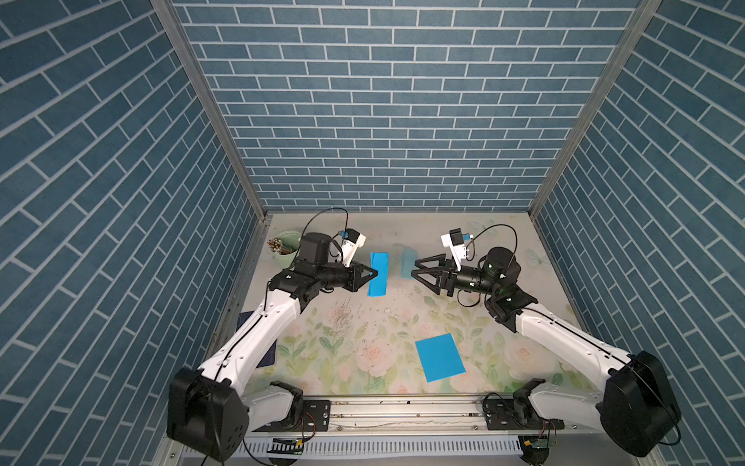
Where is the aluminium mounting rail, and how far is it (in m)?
(456, 414), 0.771 m
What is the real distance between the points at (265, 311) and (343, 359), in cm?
42.4
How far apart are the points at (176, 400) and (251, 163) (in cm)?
87.9
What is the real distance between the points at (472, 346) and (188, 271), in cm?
85.6
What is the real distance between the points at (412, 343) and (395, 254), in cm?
34.3
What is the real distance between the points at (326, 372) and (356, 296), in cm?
25.0
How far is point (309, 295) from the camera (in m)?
0.571
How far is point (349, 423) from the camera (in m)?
0.742
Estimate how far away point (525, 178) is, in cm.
114.0
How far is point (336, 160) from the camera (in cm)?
106.9
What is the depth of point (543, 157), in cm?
106.6
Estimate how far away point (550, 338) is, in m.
0.522
